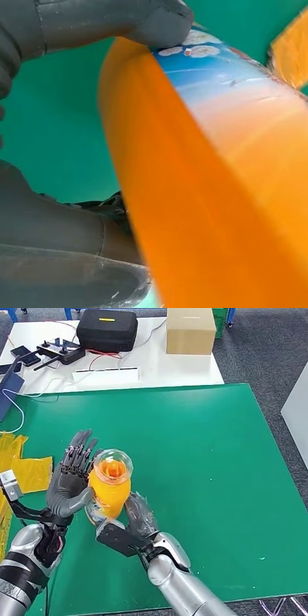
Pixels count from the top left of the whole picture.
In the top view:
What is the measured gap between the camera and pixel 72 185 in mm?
316

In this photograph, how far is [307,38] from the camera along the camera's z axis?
0.358 metres

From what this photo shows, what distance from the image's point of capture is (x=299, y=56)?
0.368 m

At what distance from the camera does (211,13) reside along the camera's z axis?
0.919 ft

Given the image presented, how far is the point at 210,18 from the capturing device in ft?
0.930
